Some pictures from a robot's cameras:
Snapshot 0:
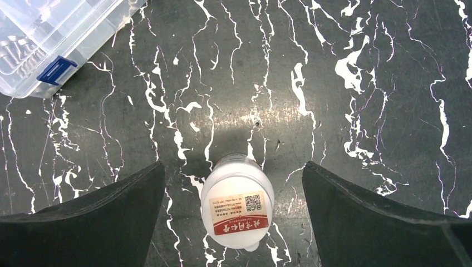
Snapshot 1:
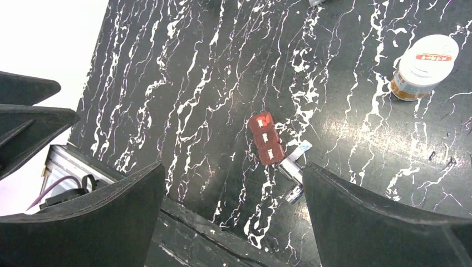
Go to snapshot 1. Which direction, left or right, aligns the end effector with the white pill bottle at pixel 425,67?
right
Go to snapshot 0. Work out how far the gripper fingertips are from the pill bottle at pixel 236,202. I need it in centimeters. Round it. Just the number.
3
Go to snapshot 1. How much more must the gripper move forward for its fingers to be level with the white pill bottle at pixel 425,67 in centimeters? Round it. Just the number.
13
